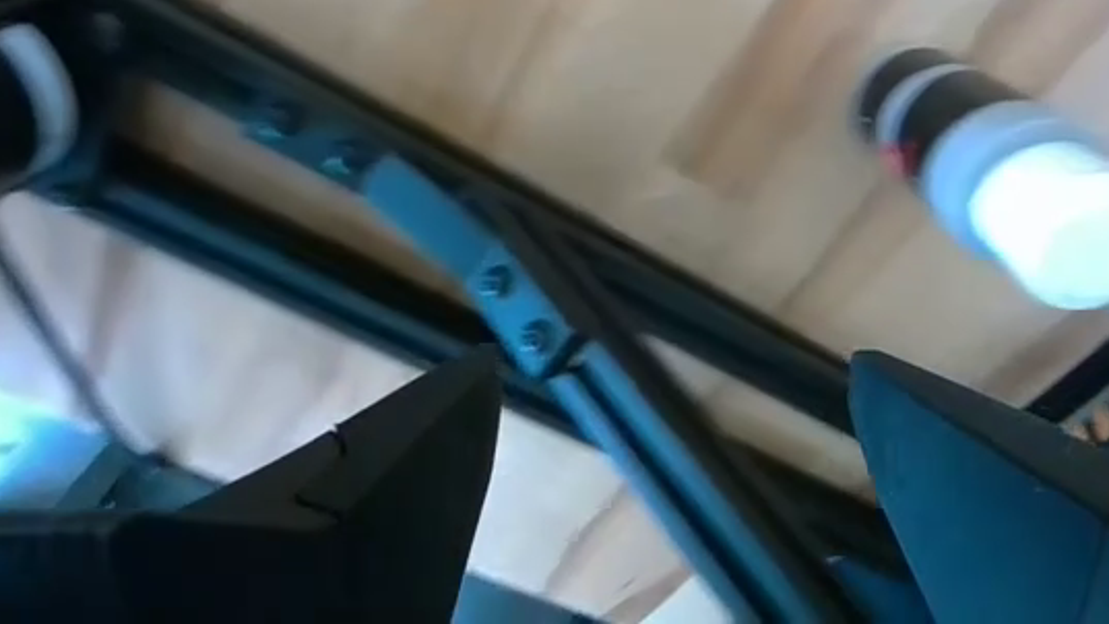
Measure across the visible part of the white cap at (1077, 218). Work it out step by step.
Real span ≈ 2.7 cm
Edge pixels: (1035, 297), (1108, 162)
Apparent span = sqrt((1108 - 1035)^2 + (297 - 162)^2) = 153 px
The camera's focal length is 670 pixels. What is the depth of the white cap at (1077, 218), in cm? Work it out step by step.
Distance = focal length * real span / apparent span = 670 * 2.7 / 153 = 11.8 cm
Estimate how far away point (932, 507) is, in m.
0.084
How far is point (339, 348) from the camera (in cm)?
24.5
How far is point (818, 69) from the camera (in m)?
0.201
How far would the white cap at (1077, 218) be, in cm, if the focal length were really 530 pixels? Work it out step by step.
Distance = focal length * real span / apparent span = 530 * 2.7 / 153 = 9.4 cm
